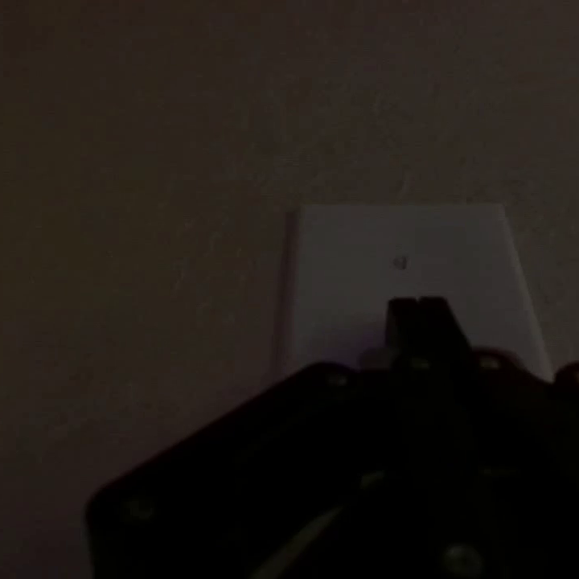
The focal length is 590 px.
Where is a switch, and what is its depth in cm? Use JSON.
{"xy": [404, 282], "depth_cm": 20.1}
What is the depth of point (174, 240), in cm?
22.0
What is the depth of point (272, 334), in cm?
18.9
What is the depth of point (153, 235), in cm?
22.2
